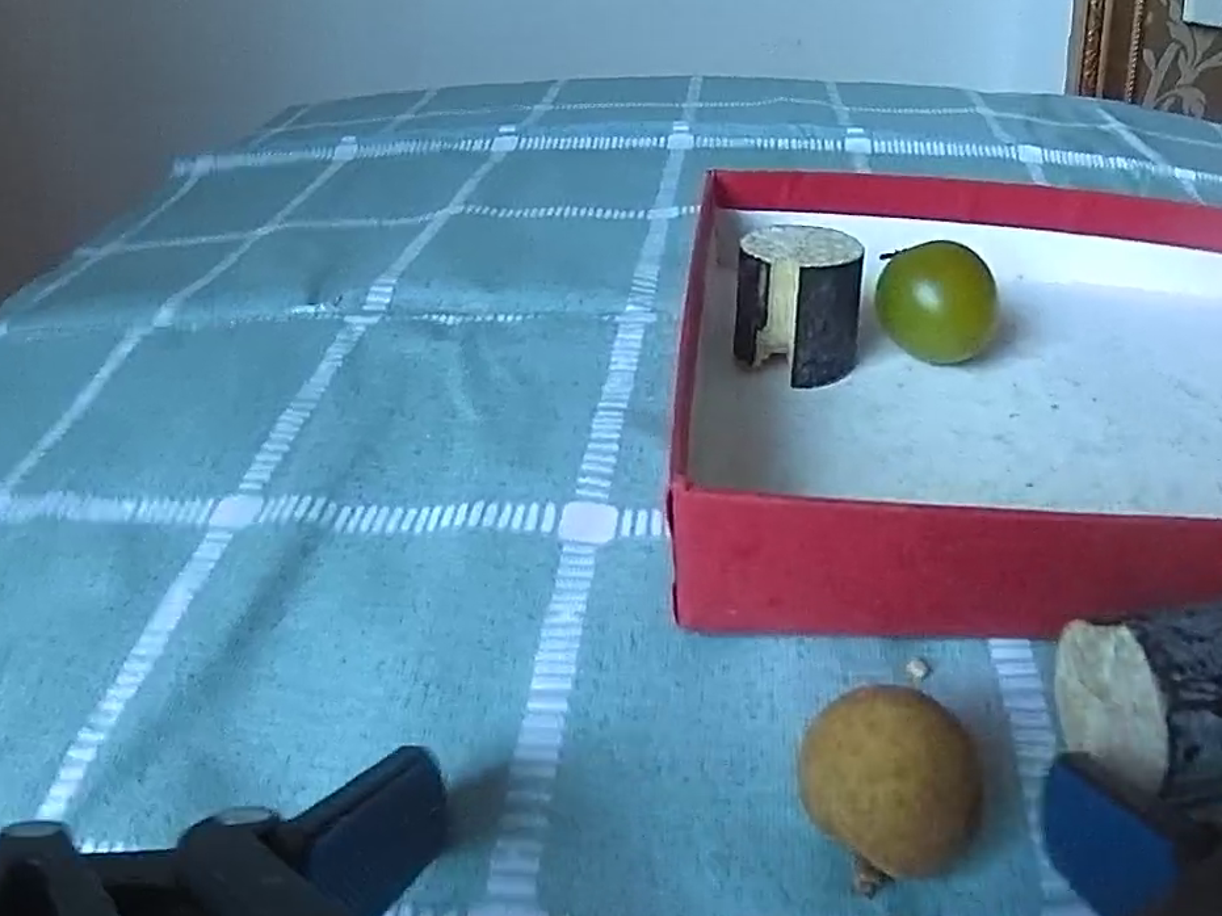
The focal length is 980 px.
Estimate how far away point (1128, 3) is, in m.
0.744
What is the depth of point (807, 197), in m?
0.311
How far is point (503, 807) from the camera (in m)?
0.154
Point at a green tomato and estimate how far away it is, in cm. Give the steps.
Pixel: (932, 299)
Opposite edges: (874, 302), (996, 302)
Span in pixels = 996 − 874 = 122 px
Real span ≈ 3.3 cm
Depth = focal length × real span ÷ span in pixels = 980 × 3.3 ÷ 122 = 26.5 cm
